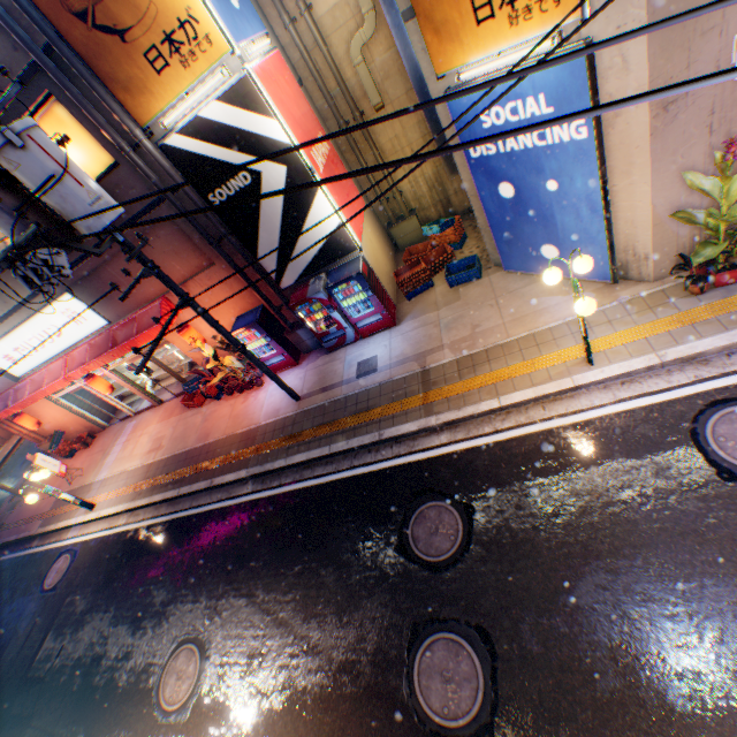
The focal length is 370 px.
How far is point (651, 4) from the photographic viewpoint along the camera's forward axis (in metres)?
4.53

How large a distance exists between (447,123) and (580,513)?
7786 millimetres

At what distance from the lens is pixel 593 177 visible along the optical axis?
6320 millimetres

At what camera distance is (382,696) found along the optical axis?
557cm

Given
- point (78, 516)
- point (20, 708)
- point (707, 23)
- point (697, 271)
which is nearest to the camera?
point (707, 23)

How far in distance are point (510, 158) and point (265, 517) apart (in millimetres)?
9509

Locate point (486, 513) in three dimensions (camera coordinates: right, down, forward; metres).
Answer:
(2.07, 2.53, 6.45)

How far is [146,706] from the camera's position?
24.5 ft

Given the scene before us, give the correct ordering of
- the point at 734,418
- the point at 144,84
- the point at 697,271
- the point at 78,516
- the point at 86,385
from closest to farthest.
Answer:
the point at 734,418
the point at 697,271
the point at 144,84
the point at 78,516
the point at 86,385

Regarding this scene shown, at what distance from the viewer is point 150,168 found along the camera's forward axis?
8664 mm

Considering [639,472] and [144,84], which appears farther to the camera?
[144,84]

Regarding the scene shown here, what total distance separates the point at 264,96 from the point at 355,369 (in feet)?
21.5

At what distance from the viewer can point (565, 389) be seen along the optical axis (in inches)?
274

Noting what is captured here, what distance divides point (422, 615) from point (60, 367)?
14.7 metres

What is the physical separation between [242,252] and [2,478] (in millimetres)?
22926

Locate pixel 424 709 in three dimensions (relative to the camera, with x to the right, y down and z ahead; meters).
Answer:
(0.79, 4.84, 5.22)

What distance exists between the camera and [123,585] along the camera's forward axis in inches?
398

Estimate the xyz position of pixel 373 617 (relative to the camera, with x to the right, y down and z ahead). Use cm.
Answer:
(9, 428, 633)

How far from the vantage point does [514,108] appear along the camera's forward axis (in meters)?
6.32

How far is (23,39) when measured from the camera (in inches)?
267

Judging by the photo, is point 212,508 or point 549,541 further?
point 212,508

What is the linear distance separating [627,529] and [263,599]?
6822mm

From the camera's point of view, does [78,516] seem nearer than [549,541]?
No
